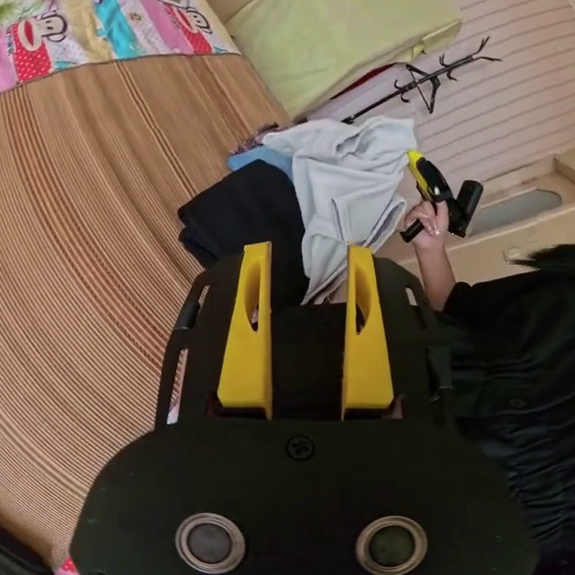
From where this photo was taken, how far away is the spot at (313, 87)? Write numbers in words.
one hundred thirty centimetres
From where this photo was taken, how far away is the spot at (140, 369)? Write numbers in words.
thirty-eight centimetres
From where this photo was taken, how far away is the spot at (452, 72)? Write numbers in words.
one hundred eight centimetres
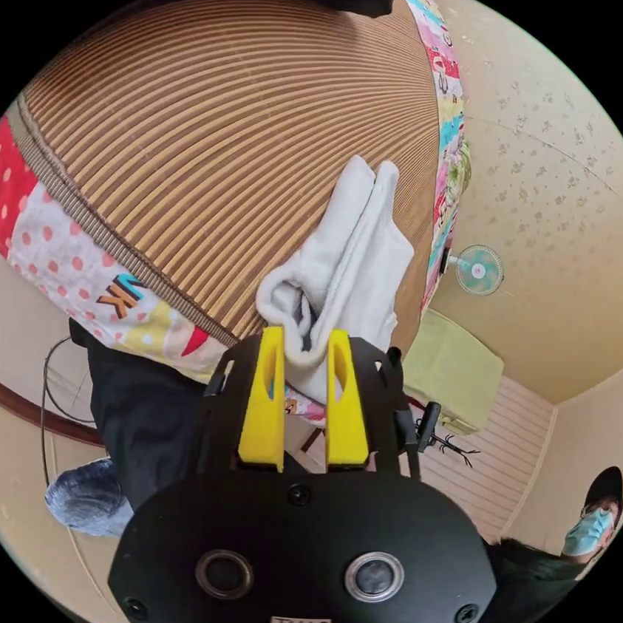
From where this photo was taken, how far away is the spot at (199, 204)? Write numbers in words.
thirteen centimetres
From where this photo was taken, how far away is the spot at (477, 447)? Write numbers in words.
one hundred fifty-three centimetres
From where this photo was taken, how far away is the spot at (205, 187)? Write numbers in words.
thirteen centimetres
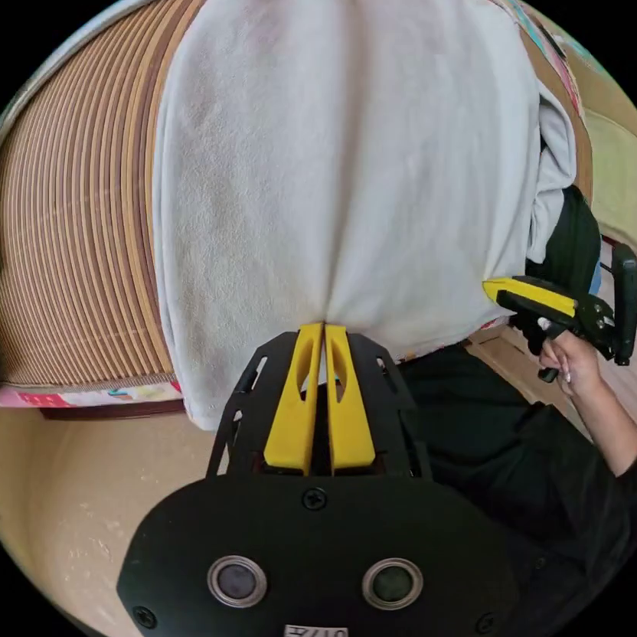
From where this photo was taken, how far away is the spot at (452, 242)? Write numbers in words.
seventeen centimetres
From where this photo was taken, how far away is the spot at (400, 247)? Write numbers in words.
sixteen centimetres
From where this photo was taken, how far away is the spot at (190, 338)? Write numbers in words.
twelve centimetres
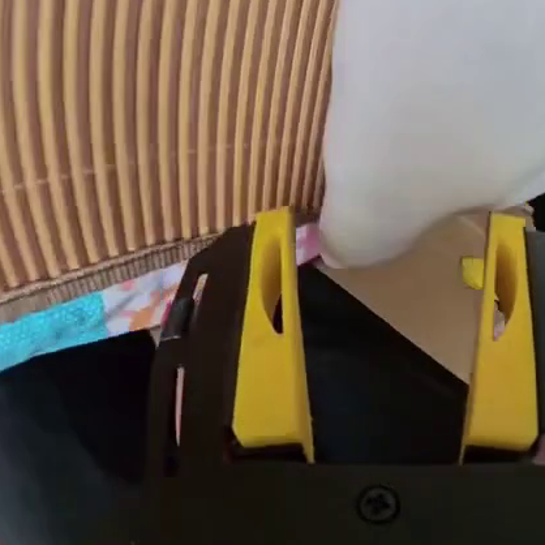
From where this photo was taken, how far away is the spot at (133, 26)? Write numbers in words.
ten centimetres
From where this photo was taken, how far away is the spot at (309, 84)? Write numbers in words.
fifteen centimetres
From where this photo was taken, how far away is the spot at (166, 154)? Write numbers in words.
fourteen centimetres
